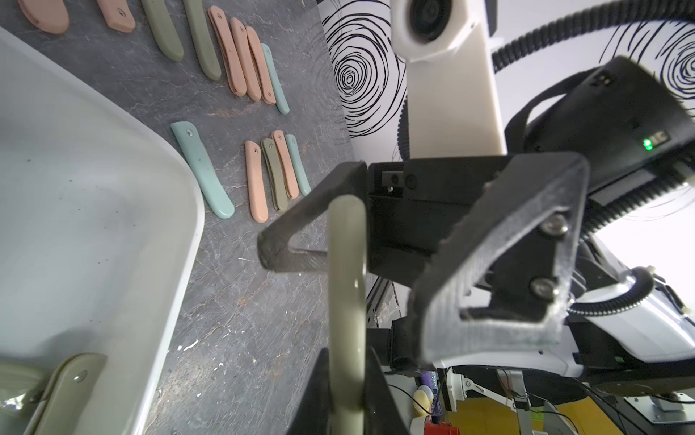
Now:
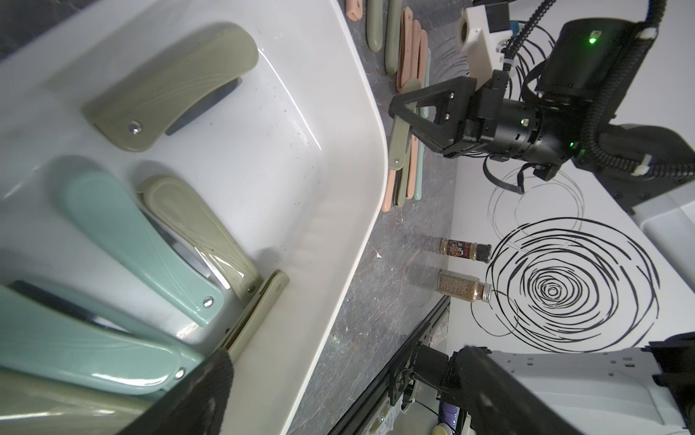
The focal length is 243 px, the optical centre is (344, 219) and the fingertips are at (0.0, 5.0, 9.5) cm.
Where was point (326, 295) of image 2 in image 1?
[145, 355]
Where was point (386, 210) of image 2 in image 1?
[263, 221]
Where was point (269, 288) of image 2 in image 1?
[59, 385]
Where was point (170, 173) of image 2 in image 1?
out of view
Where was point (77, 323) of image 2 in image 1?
out of view
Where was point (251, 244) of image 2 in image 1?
[25, 342]
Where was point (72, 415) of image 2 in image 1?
out of view
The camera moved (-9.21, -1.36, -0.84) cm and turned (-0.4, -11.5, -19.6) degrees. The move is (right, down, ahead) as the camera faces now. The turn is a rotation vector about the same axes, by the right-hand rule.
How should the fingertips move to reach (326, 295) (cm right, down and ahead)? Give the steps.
Match in image 1: (145, 355)
Lens distortion: small
Without the rotation = (145, 355) rotated by (0.4, 11.5, 19.6) degrees = (188, 278)
Disparity in x = 188 - 326 = -138 px
Pixels from centre = 188 - 344 = -156 px
Depth = (focal length · move right - pixels from centre · move ahead) / disparity = (243 · (-9.21) - (-156) · (-0.84)) / (-138) = (-2238.03 - 131.04) / (-138) = -2369.07 / (-138) = 17.2 cm
Right of the camera ≈ -1.2 cm
Down from the camera ≈ 5.0 cm
From the fingertips = (right, down, depth) - fingertips = (-1.2, 5.0, 17.2) - (0.0, 5.0, 9.5) = (-1.2, 0.0, 7.7) cm
Would closing now pinch that exact spot? no
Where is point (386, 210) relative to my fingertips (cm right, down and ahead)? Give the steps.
Match in image 1: (263, 221)
Lens distortion: small
Without the rotation = (263, 221) rotated by (0.4, 11.5, 19.6) degrees = (318, 201)
Disparity in x = 318 - 386 = -68 px
Pixels from centre = 318 - 344 = -26 px
Depth = (focal length · move right - pixels from centre · move ahead) / disparity = (243 · (-9.21) - (-26) · (-0.84)) / (-68) = (-2238.03 - 21.84) / (-68) = -2259.87 / (-68) = 33.2 cm
Right of the camera = (x - centre x) · depth / focal length = (386 - 344) · 33.2 / 243 = 5.7 cm
Down from the camera = (y - centre y) · depth / focal length = (210 - 219) · 33.2 / 243 = -1.2 cm
From the fingertips = (right, down, depth) - fingertips = (5.7, -1.2, 33.2) - (0.0, 5.0, 9.5) = (5.7, -6.2, 23.7) cm
Would closing now pinch that exact spot? no
